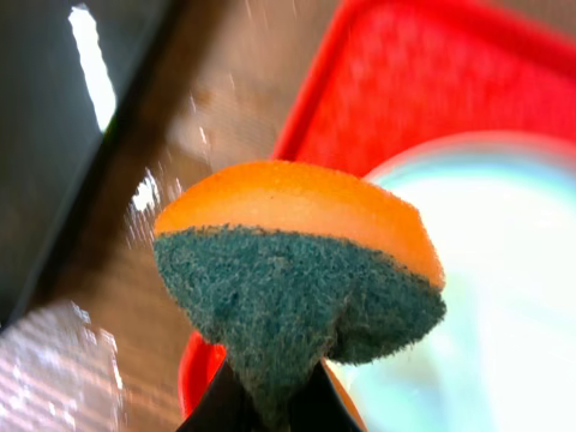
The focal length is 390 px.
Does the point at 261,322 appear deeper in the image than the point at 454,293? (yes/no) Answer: no
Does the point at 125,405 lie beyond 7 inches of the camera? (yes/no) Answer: yes
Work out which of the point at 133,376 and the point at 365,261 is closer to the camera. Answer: The closer one is the point at 365,261.
